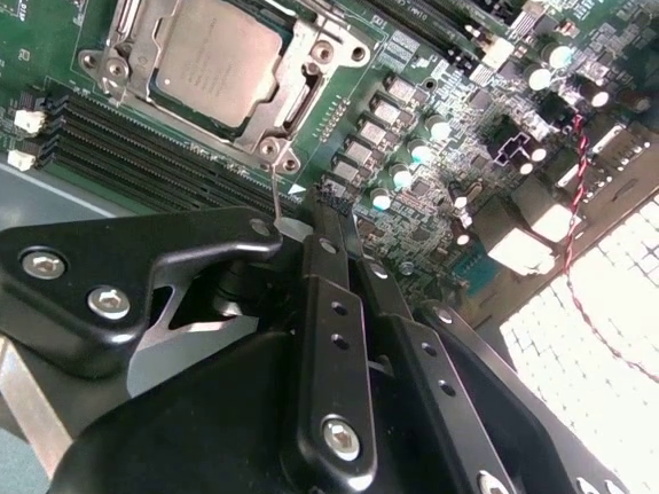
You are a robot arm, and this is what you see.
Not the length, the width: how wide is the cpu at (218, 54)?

4.4 centimetres

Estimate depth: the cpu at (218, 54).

17.4 centimetres

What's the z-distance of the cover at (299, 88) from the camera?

18.1 centimetres

